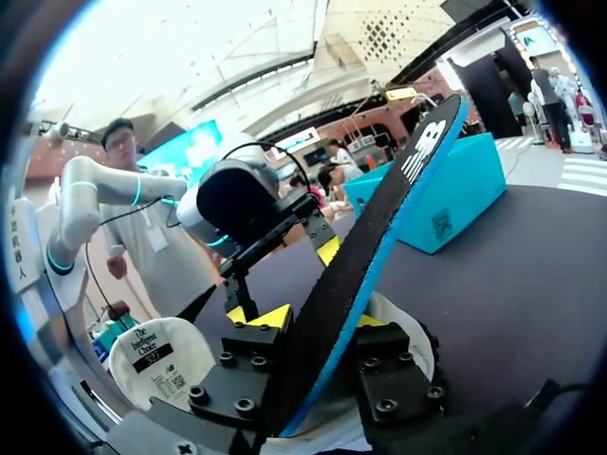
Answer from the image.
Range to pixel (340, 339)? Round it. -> The depth is 6cm.
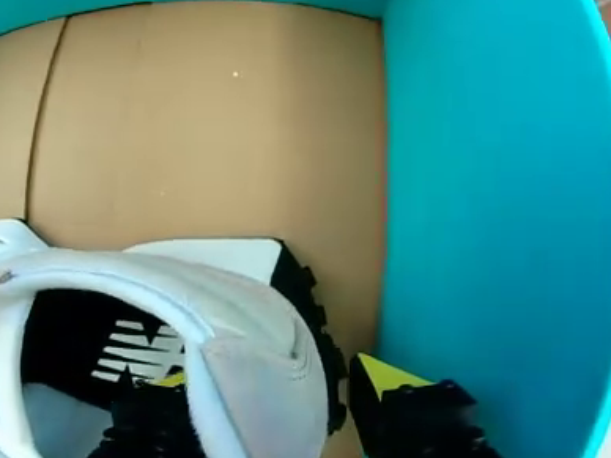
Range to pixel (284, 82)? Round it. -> The depth is 17cm.
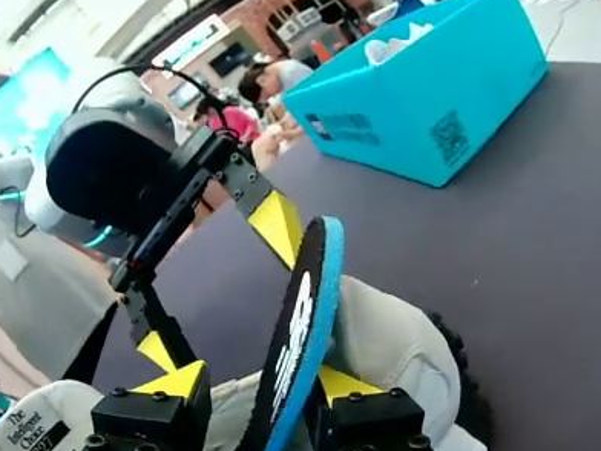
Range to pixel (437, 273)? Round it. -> The depth is 24cm.
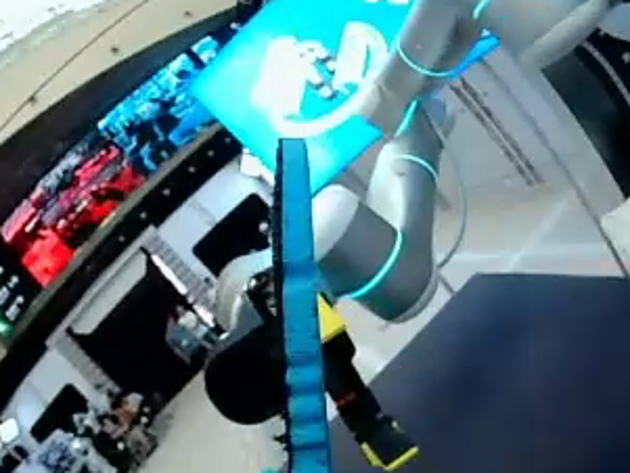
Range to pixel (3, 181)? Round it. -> The depth is 524cm.
